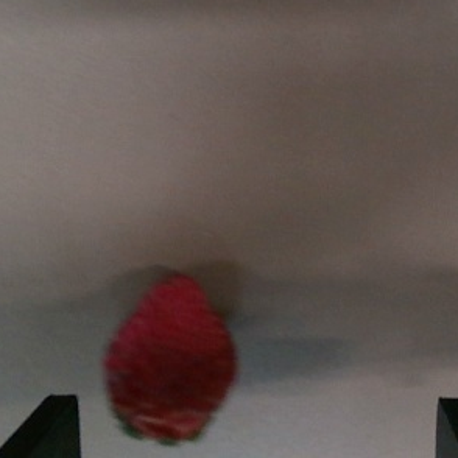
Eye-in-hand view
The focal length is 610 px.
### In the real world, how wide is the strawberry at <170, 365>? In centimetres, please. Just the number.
3.1

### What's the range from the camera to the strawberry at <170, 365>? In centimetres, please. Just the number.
14.2

